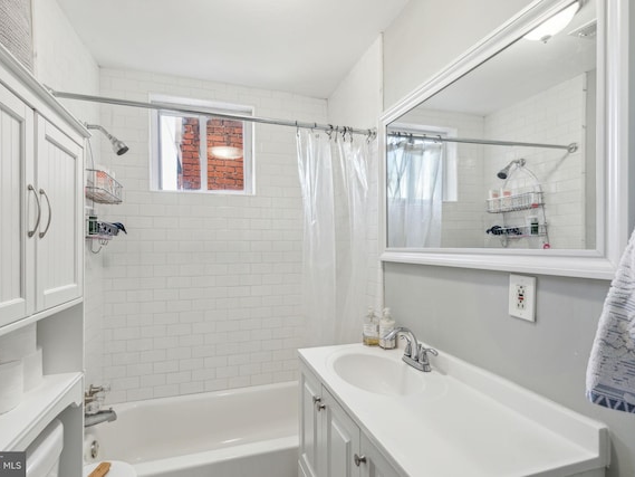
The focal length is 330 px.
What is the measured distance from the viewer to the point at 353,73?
2290mm

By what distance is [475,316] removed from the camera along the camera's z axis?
1.26 metres

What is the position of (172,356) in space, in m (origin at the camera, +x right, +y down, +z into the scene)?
(-1.06, 0.86, 2.33)

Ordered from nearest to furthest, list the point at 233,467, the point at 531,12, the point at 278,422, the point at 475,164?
the point at 531,12 < the point at 475,164 < the point at 233,467 < the point at 278,422

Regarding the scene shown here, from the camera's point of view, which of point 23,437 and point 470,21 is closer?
point 23,437

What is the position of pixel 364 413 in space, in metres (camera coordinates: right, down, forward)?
(0.14, 0.54, 1.01)

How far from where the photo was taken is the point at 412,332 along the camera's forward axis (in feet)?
5.15

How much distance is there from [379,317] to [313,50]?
5.59 ft

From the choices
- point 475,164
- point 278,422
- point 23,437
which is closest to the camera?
point 23,437

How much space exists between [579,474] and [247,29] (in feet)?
7.58

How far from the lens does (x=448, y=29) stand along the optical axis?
1424mm

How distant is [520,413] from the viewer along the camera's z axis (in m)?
1.03

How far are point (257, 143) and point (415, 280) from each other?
64.7 inches

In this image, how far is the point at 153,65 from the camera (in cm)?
221

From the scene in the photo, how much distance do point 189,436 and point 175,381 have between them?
1.23ft

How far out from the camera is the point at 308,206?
2015 millimetres

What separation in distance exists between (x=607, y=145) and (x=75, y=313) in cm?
174

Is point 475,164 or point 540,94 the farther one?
point 475,164

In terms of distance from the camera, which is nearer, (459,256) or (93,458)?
(459,256)

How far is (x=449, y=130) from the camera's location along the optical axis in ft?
4.72

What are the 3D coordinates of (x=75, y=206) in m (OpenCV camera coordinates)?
(-0.87, -0.12, 1.14)

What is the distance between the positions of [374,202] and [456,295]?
82 cm

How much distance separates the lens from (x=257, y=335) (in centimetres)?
254
